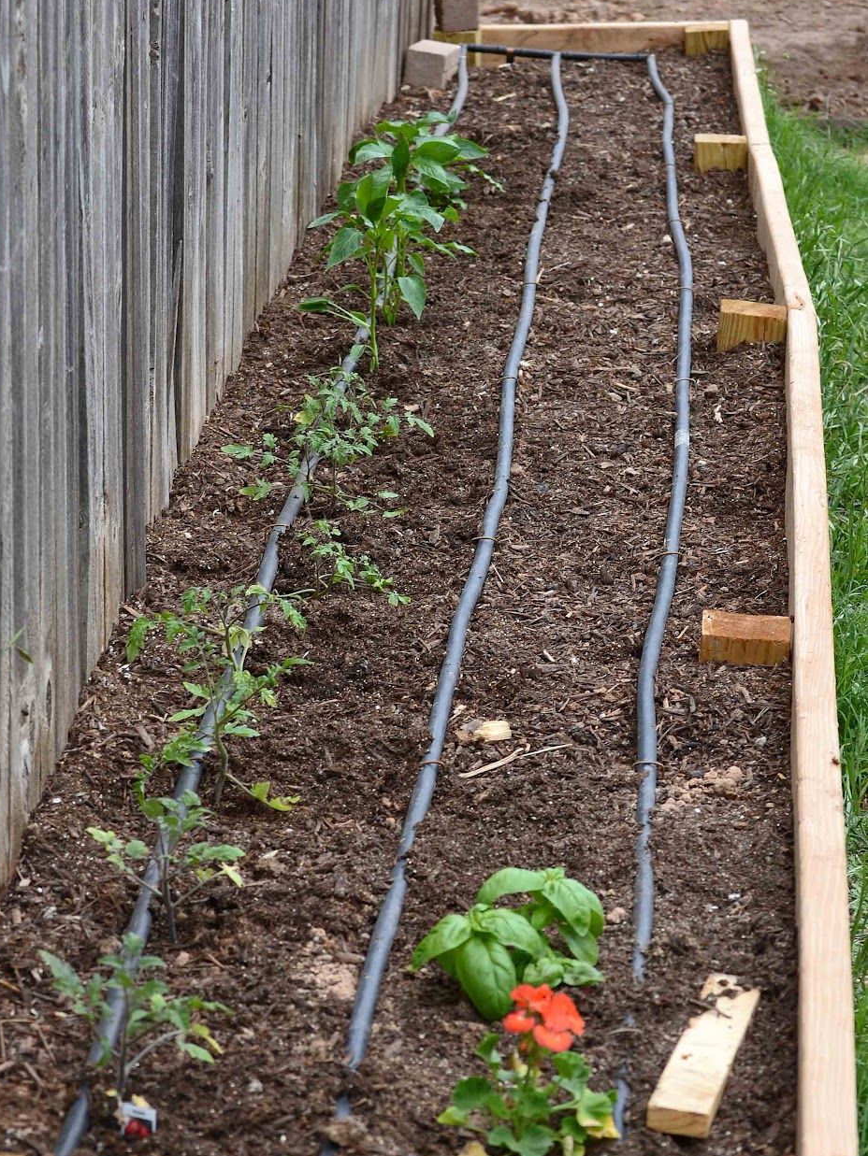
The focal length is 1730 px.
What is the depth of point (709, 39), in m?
8.195
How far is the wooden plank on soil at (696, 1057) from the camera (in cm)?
241.8
